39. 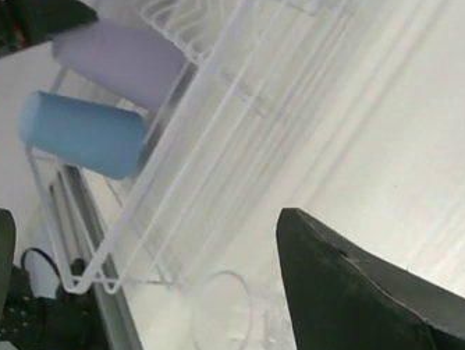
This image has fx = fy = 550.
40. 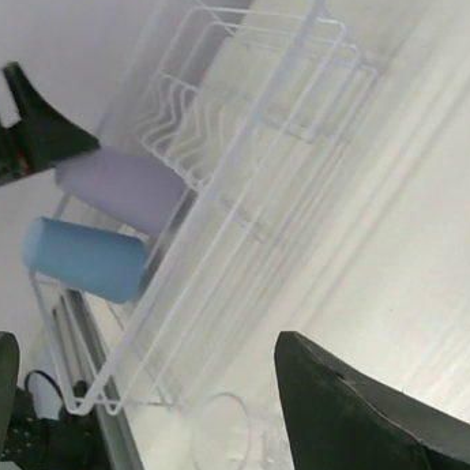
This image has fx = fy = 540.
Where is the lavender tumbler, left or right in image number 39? left
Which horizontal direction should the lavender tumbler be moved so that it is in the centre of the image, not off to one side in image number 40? right
